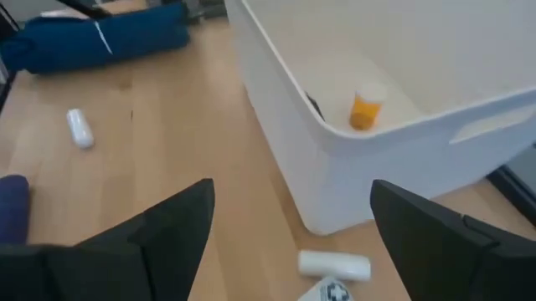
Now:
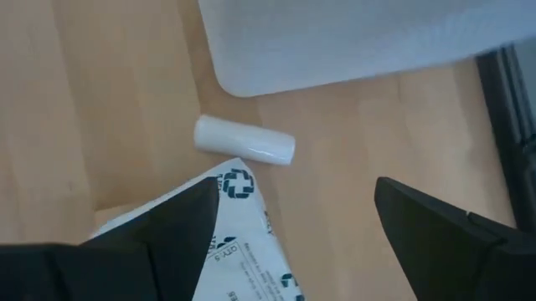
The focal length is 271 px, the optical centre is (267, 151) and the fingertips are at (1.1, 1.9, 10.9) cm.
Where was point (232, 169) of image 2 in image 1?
[332, 282]
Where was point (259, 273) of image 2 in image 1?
out of view
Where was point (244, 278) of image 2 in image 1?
out of view
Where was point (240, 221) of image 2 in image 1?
out of view
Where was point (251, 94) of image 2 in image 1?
[331, 232]
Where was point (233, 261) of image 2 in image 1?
out of view
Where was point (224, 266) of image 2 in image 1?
out of view
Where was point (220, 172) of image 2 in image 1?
[324, 284]
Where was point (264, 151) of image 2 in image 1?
[348, 270]
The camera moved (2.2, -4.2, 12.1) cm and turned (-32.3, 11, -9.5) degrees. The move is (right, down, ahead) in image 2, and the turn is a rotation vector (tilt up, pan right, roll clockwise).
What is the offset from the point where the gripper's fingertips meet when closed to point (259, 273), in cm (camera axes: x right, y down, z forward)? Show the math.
In image 1: out of view, so can't triangulate
Depth ≈ 17.0 cm
Right of the camera = (x - centre x) × depth / focal length = (259 - 267) × 17.0 / 271 = -0.5 cm
Down from the camera = (y - centre y) × depth / focal length = (273 - 151) × 17.0 / 271 = 7.7 cm
From the fingertips = (right, down, depth) - fingertips = (-0.5, 7.7, 17.0) - (1.1, 1.9, 10.9) = (-1.6, 5.8, 6.1) cm
Is that point where the fingertips would close? no
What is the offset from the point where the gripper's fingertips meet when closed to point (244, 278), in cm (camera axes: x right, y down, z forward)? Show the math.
In image 1: out of view, so can't triangulate
Depth ≈ 16.8 cm
Right of the camera = (x - centre x) × depth / focal length = (244 - 267) × 16.8 / 271 = -1.4 cm
Down from the camera = (y - centre y) × depth / focal length = (278 - 151) × 16.8 / 271 = 7.9 cm
From the fingertips = (right, down, depth) - fingertips = (-1.4, 7.9, 16.8) - (1.1, 1.9, 10.9) = (-2.5, 6.0, 5.9) cm
Is that point where the fingertips would close? no
